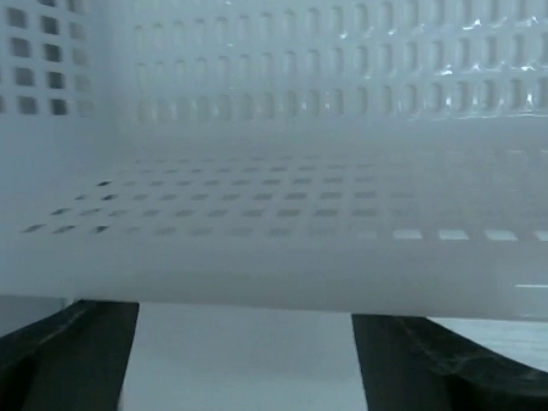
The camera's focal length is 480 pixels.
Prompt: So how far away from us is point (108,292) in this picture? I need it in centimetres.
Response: 12.5 centimetres.

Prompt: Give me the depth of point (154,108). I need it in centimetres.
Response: About 21.8 centimetres from the camera.

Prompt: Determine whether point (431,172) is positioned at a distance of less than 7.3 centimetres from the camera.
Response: no

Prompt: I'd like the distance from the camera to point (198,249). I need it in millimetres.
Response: Around 119 millimetres.

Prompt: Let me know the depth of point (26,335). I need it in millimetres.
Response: I'd estimate 94 millimetres.

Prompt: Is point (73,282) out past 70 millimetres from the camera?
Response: yes

